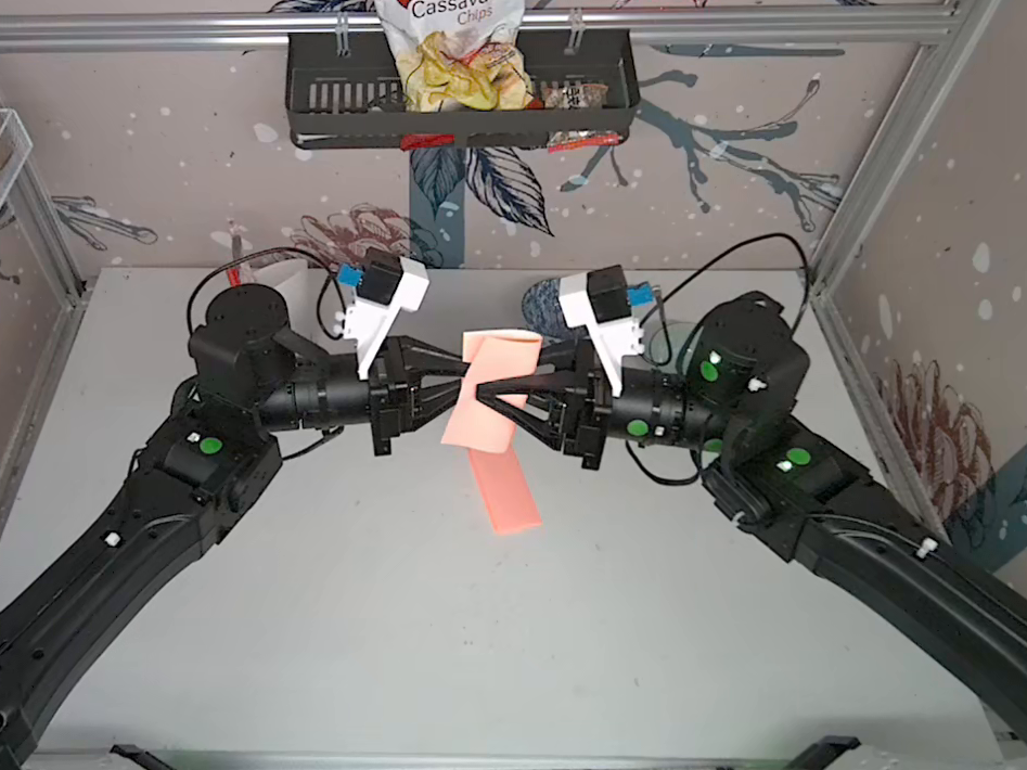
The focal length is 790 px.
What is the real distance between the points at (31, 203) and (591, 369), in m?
0.887
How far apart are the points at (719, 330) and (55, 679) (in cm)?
50.2
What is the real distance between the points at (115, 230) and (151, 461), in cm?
76.7
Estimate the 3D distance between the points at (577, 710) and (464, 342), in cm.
47.0
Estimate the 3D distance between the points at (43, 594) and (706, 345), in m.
0.453
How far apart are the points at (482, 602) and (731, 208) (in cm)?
71.8
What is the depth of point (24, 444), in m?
1.118
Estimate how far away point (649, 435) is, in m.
0.603
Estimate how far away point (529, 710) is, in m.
0.839
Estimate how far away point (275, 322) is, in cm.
54.5
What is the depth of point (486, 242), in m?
1.244
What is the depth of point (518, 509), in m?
1.006
